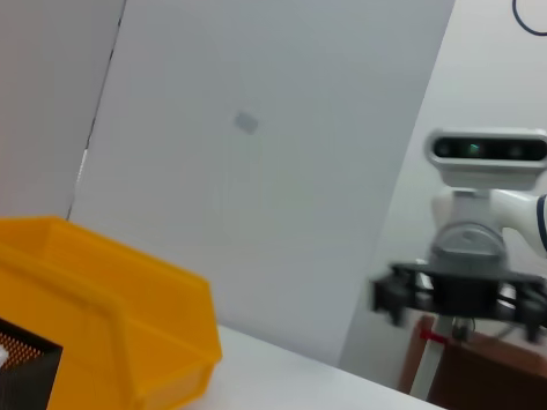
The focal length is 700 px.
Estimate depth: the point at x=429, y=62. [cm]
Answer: 87.7 centimetres
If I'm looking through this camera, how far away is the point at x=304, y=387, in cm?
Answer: 78.5 centimetres
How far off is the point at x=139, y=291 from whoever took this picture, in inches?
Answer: 25.7 inches
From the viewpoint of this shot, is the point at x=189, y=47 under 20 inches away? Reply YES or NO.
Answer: NO
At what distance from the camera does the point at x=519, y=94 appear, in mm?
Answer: 2652 millimetres
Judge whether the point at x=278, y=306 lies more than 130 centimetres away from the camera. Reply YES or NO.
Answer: NO
